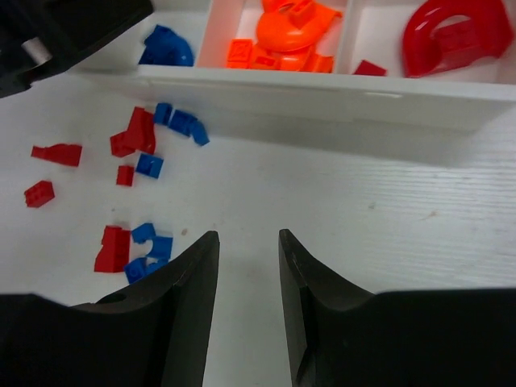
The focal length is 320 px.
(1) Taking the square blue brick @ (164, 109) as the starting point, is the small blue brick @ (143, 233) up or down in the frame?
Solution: down
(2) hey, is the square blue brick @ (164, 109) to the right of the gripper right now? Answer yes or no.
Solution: no
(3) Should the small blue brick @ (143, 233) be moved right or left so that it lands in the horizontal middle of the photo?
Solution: right
